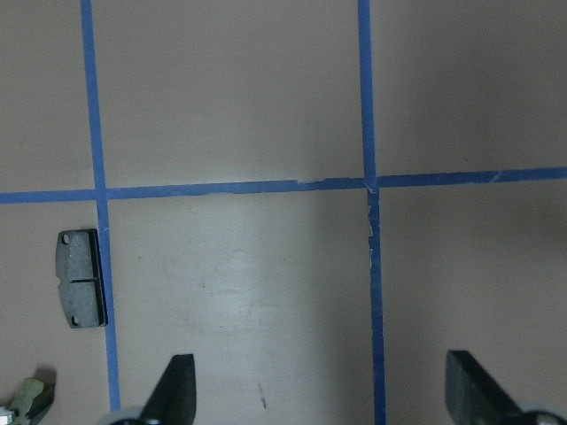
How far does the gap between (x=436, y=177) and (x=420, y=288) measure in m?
0.096

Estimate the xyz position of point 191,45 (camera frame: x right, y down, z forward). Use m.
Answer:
(-0.081, -0.145, 0.353)

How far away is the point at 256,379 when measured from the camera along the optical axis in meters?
0.372

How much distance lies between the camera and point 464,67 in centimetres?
34.1

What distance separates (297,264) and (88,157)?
209 mm

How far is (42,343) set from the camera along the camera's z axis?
382mm

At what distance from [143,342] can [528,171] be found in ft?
1.210

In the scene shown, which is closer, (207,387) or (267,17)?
(267,17)

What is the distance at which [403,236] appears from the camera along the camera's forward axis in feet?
1.163

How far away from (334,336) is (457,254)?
0.129 meters

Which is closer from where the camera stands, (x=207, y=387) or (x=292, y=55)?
(x=292, y=55)

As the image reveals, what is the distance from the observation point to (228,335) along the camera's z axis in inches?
14.58

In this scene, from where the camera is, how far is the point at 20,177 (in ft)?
1.219

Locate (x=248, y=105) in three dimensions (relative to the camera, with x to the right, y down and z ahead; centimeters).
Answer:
(-3.2, -9.3, 35.4)

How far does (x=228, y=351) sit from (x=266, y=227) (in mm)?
119

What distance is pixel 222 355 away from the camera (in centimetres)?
37.2

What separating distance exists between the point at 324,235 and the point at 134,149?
184 millimetres

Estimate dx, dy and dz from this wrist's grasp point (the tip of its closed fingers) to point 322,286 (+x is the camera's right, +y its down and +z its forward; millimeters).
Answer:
(20, 6, 202)

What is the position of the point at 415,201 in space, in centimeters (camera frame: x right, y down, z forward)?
(11.0, -1.1, 35.2)

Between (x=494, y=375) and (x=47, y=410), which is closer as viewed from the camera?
(x=494, y=375)

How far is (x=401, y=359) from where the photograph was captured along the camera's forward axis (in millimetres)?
362

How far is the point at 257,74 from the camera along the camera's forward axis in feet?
1.154

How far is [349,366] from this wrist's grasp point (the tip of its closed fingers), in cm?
22.4

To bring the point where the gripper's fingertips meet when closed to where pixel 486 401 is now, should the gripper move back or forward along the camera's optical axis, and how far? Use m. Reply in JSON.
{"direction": "back", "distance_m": 0.046}

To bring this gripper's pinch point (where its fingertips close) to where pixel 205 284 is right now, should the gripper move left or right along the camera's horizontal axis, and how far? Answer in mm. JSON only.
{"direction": "left", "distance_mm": 84}
